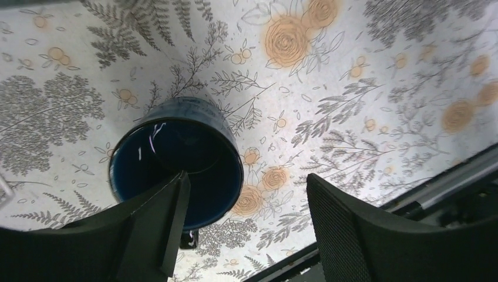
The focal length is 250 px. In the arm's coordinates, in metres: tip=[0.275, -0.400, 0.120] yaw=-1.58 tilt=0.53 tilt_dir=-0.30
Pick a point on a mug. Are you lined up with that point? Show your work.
Mug: pixel (180, 139)
Spot straight below the gripper: (241, 158)
Error right in the picture: about -0.049 m
Error up in the picture: about -0.012 m (measured in the arm's xy plane; from this camera angle, the point appears above the landing spot)
Picture right, in the arm's axes = (cos(yaw), sin(yaw)) = (cos(-1.58), sin(-1.58)) = (-0.009, -1.000)
Picture up, in the arm's axes = (-sin(yaw), cos(yaw)) = (1.000, -0.009)
Move = error right * picture right + error up * picture up = -0.049 * (-0.009, -1.000) + (-0.012) * (1.000, -0.009) = (-0.012, 0.049) m
Goal = tip + move = (0.275, -0.400) + (-0.012, 0.049) = (0.263, -0.351) m
Distance to move = sqrt((-0.012)^2 + 0.049^2) = 0.050 m
Lined up (within 0.02 m)? 0.050 >= 0.02, so no
